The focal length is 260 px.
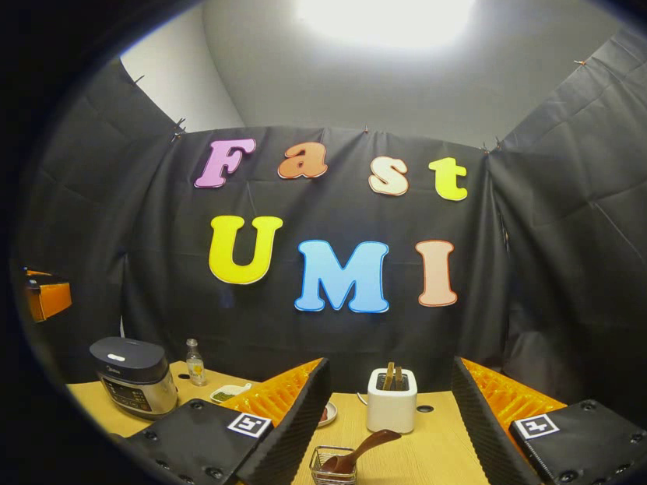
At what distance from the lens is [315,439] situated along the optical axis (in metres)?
0.430

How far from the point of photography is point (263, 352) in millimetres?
890

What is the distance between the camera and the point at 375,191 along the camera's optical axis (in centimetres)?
107.9

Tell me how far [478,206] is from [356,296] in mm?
745

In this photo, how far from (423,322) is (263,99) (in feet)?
9.956

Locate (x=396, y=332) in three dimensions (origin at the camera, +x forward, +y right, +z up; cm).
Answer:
(85.4, 25.9, -38.5)

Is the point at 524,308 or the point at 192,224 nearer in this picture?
the point at 524,308

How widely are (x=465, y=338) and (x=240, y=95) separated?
3353 millimetres

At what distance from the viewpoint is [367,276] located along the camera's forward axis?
0.940 meters

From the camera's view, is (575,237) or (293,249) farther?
(293,249)

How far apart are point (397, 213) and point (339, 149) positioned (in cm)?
47.2

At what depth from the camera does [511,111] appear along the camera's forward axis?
180.2cm

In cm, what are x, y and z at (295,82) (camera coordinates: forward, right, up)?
(221.3, -47.1, 195.7)

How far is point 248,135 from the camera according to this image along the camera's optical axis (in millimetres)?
1195

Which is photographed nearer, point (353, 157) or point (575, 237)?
point (575, 237)

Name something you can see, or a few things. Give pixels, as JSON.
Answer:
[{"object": "small wire basket", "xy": [335, 469]}]

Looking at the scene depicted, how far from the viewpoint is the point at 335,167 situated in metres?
1.124

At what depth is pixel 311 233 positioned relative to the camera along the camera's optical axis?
1.029 metres
